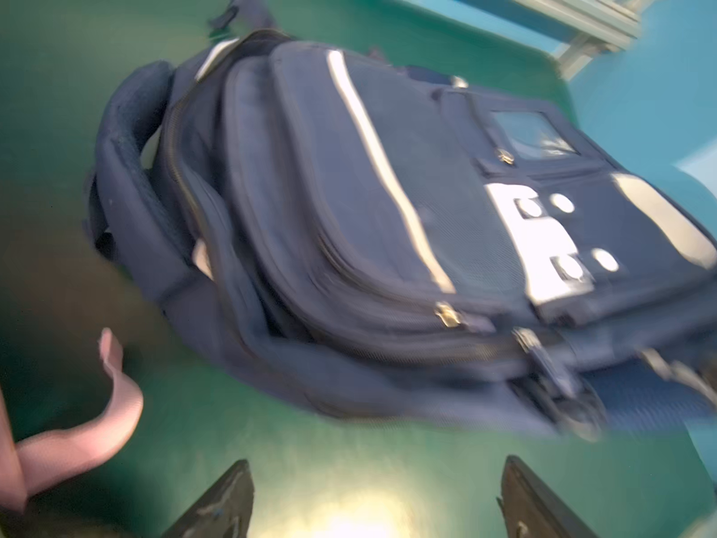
How far away along the pointing direction is the backpack seen at (x=370, y=209) from the gripper fingertips?

approx. 99 millimeters

how much do we translate the arm in the plane normal to the approach direction to target the backpack seen at (x=370, y=209)

left 5 millimeters, up 46 millimeters

